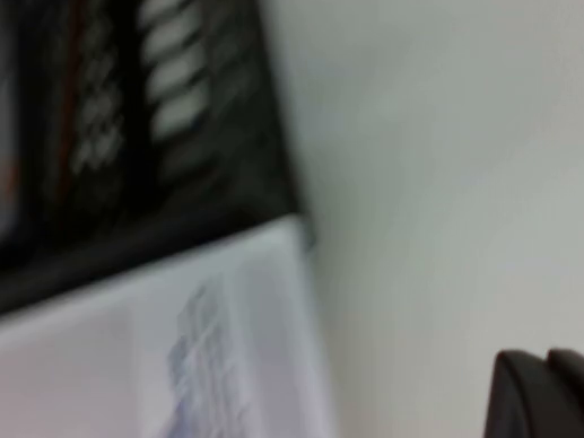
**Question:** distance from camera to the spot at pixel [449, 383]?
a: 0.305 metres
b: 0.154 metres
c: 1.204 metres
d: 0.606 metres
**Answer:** a: 0.305 metres

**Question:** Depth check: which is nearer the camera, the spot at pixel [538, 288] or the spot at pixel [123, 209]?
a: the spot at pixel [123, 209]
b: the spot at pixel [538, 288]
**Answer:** b: the spot at pixel [538, 288]

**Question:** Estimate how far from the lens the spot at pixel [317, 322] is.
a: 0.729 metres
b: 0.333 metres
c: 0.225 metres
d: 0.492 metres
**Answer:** b: 0.333 metres

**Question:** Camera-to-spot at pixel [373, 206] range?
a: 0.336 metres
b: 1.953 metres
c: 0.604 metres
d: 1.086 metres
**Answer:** a: 0.336 metres

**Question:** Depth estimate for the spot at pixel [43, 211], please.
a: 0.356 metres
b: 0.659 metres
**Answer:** a: 0.356 metres

